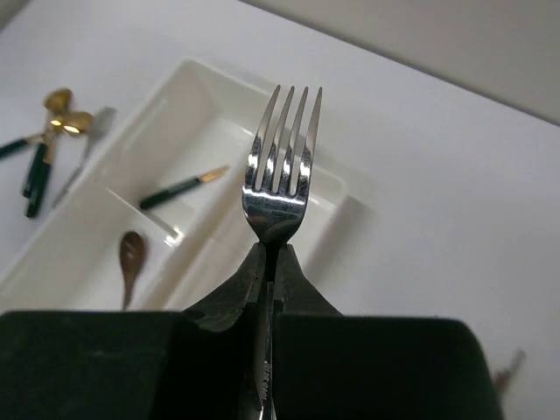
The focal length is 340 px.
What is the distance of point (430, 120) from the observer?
409 mm

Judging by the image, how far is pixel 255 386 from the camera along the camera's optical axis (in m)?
0.069

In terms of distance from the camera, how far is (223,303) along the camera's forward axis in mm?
83

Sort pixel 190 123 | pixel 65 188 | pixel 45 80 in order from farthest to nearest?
pixel 45 80, pixel 65 188, pixel 190 123

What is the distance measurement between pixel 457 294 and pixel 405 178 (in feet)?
0.442

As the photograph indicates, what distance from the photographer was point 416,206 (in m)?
0.380

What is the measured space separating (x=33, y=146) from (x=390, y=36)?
1.732 feet

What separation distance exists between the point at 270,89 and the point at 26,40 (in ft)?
1.532

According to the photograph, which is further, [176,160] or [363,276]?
[176,160]

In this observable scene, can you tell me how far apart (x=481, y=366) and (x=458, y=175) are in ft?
1.296

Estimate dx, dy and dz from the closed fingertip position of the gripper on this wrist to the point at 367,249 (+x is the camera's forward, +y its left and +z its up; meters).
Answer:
(0.226, -0.093, -0.027)

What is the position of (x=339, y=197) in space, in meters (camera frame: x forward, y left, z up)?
(0.361, -0.055, 0.011)

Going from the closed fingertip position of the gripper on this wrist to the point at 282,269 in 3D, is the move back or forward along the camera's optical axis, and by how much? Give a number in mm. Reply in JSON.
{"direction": "back", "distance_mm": 39}

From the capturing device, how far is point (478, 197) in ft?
1.217

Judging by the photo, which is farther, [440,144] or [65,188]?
[65,188]

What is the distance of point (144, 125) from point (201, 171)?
0.290 feet

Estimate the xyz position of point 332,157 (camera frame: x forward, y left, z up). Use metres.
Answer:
(0.417, -0.054, 0.060)

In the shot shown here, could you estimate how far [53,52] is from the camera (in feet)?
1.867

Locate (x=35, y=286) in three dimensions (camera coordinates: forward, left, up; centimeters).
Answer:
(36.6, 27.3, -8.5)

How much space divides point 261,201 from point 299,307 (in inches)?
2.36

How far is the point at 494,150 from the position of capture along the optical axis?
38.3cm

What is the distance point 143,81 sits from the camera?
511 mm

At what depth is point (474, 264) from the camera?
350 millimetres

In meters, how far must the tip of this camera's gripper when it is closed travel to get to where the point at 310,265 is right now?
0.229

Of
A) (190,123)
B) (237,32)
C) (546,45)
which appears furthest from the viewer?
(237,32)

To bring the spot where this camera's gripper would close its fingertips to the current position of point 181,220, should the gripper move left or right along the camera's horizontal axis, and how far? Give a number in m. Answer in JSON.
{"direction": "left", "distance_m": 0.125}

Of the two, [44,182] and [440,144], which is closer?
[440,144]
